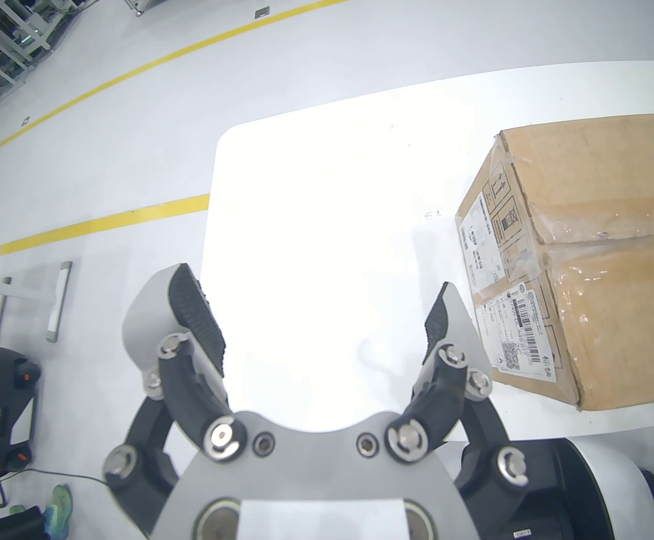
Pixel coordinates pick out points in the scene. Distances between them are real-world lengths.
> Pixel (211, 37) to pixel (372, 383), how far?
252.8 centimeters
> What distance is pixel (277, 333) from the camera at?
38.4 centimeters
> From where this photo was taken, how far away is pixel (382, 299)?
36.2 centimeters
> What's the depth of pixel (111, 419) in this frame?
107.2 centimeters
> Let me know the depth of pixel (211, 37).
171.7 centimeters
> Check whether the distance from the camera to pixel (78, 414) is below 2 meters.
yes
